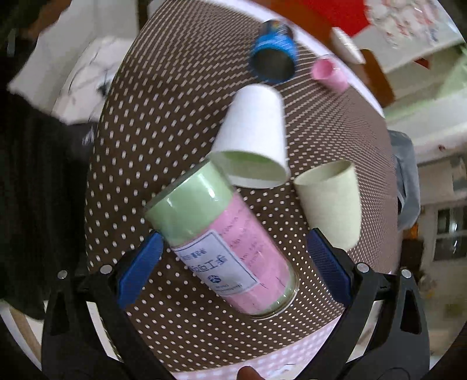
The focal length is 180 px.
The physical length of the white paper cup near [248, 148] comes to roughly 10 cm.
